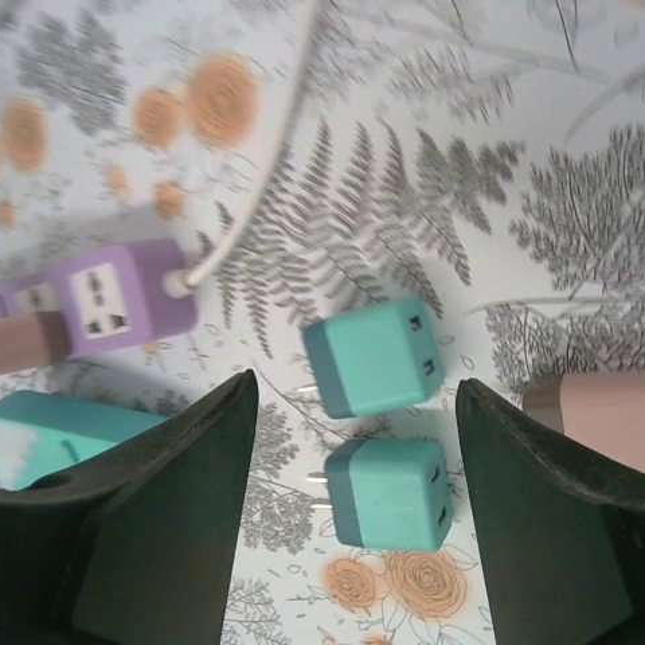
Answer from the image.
Which direction, right or left from the camera's perspective, does the purple socket strip at 113,303 travel if someone pushes it directly away from the teal plug at 374,355?
Answer:
left
Hit the purple socket strip at 113,303 sideways toward the farthest side edge of the frame. Which way is that, left or right?
Answer:
right
